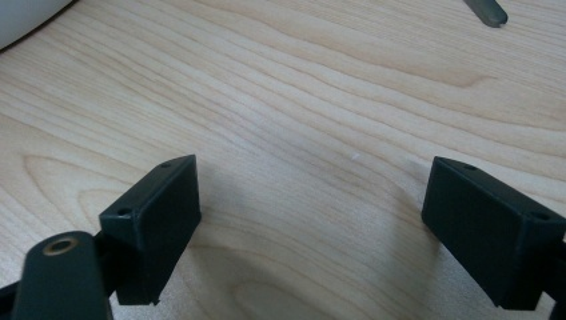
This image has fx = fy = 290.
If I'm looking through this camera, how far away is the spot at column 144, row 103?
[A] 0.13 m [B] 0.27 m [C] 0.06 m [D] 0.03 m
[A]
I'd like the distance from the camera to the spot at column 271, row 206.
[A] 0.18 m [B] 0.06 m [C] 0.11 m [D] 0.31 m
[C]
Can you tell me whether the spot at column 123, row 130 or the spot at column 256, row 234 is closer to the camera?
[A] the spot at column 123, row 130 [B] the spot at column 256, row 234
[B]
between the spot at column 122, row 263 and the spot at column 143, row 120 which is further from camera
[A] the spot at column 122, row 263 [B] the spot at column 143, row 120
[B]
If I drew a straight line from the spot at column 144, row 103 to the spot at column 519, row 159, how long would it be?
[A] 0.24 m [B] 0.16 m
[B]
